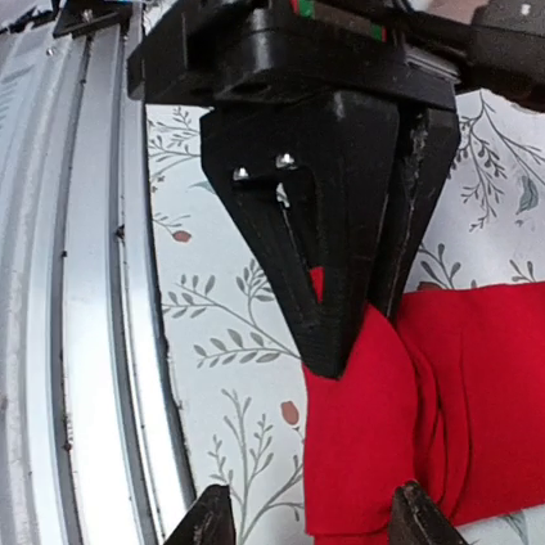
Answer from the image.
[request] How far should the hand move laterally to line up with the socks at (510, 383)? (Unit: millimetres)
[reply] 69 mm to the right
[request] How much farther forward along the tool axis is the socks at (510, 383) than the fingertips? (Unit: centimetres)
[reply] 5 cm
